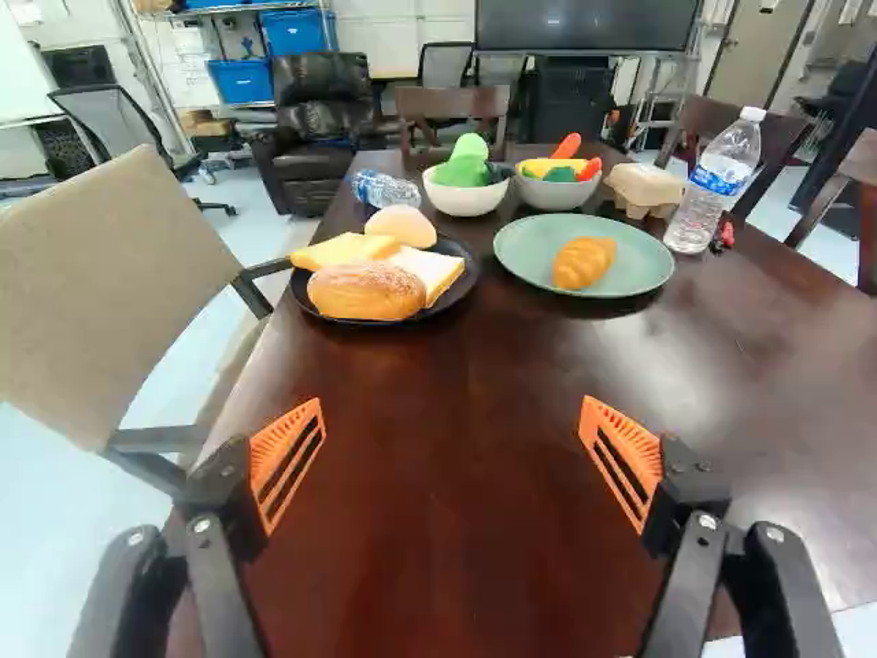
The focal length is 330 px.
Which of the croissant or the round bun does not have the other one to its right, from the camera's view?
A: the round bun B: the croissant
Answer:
B
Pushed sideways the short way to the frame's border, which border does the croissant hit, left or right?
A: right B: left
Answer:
A
